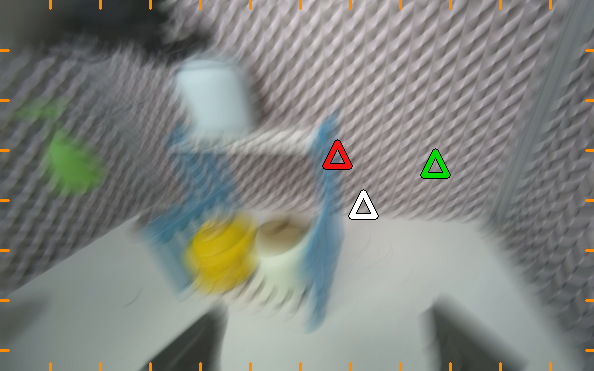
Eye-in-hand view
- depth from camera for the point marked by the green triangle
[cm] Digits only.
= 54.4
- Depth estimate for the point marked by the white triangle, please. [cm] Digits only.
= 64.6
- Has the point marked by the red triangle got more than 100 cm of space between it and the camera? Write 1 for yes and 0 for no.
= 0
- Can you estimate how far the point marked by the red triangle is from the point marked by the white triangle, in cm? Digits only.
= 16.9
